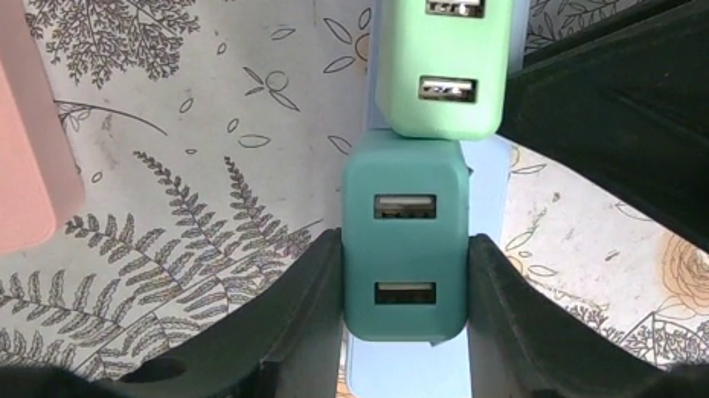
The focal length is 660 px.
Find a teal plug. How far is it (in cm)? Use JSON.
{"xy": [403, 174], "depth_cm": 12.9}
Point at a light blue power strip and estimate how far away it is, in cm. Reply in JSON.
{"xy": [398, 372], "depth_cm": 20.6}
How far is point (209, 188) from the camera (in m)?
0.214
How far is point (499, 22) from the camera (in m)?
0.137
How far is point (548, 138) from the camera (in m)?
0.177
